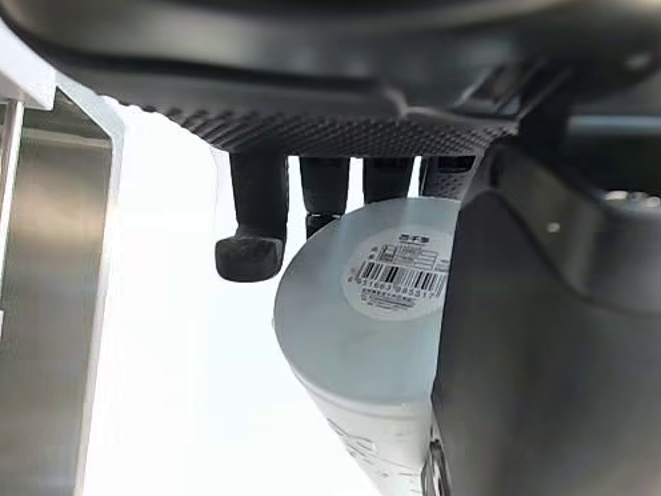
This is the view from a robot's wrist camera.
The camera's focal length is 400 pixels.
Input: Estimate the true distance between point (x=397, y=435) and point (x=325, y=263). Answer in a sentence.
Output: distance from point (x=397, y=435) to point (x=325, y=263) is roughly 4.9 centimeters
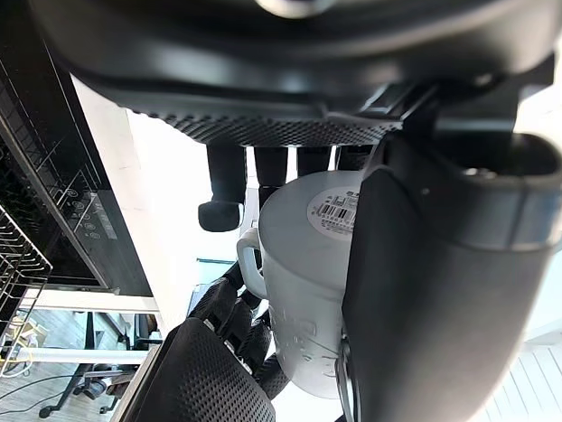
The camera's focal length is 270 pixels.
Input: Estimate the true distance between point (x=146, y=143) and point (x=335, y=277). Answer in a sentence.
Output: distance from point (x=146, y=143) to point (x=335, y=277) is roughly 27.6 centimeters
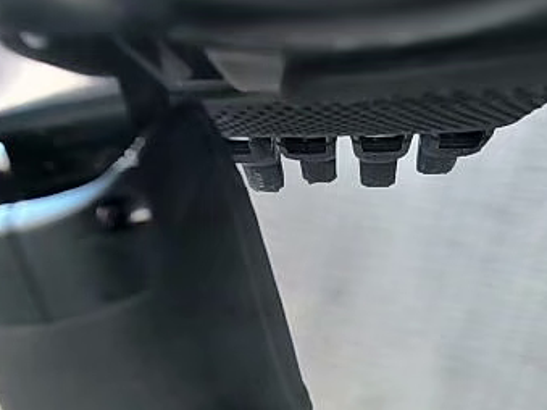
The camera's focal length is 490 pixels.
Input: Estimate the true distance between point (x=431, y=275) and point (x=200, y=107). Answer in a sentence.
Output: distance from point (x=431, y=275) to point (x=200, y=107) is roughly 75.5 centimeters
